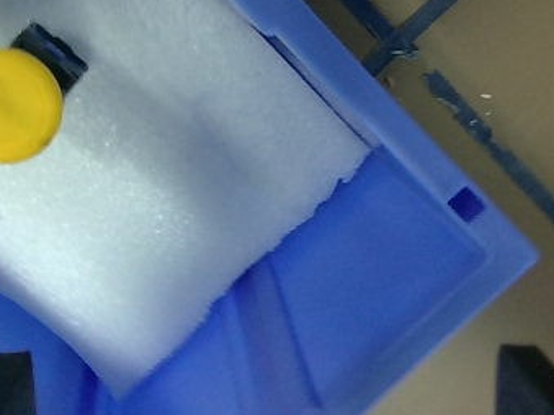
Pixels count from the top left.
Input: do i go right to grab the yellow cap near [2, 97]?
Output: no
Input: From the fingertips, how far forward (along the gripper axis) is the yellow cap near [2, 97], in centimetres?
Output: 10.2 centimetres
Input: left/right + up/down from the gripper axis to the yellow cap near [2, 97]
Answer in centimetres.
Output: left by 8.0 centimetres; up by 4.6 centimetres
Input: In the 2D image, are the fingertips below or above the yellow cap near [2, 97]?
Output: below
